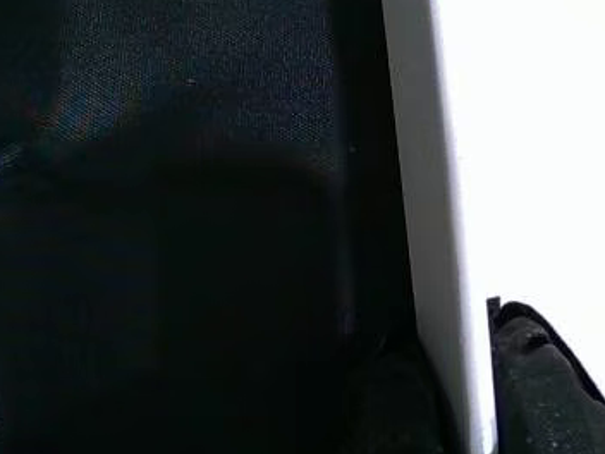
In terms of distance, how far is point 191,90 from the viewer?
0.11 meters

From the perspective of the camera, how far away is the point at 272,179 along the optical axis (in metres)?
0.11

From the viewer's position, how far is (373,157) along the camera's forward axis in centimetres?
11.3

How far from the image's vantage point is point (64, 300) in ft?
0.32

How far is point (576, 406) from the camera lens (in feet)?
0.22

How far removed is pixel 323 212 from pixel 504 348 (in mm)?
42

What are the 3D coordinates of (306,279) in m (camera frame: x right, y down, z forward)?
(0.001, 0.008, 0.105)

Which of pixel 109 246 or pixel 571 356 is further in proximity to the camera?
pixel 109 246

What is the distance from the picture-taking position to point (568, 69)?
0.432ft

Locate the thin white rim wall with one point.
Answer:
[440, 210]

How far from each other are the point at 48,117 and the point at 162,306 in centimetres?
3.2

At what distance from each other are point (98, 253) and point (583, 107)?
92 mm

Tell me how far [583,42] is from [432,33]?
0.223 feet

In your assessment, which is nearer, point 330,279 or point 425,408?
point 425,408

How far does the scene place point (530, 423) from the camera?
6.5 centimetres

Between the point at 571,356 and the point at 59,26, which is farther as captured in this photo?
the point at 59,26

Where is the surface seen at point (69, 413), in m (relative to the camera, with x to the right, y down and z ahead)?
(-0.031, 0.025, 0.095)

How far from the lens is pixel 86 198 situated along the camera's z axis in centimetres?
10.3
